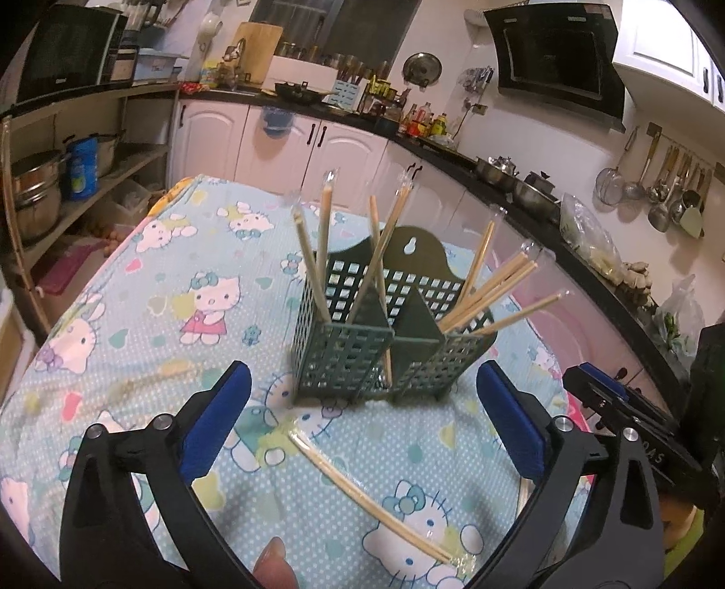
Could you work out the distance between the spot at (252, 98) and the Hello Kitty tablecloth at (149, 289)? around 135.4 cm
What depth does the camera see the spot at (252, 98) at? around 112.7 cm
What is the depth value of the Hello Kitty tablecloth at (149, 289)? around 26.7 cm
